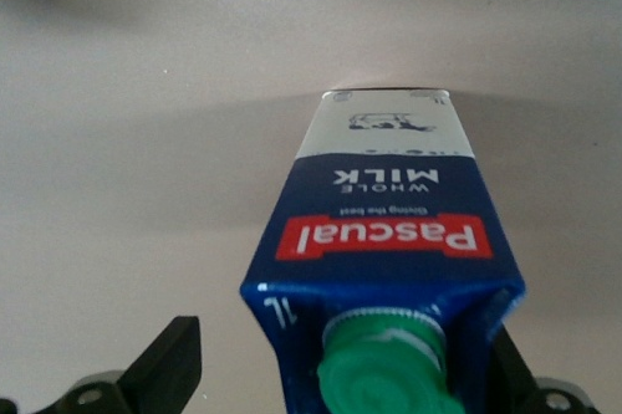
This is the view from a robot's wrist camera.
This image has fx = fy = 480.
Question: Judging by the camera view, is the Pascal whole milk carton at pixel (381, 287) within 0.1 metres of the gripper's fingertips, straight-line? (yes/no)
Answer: Yes.

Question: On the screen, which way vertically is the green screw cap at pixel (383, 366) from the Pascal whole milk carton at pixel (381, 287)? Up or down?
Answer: Down.

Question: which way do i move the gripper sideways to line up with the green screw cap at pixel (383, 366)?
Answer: Right.

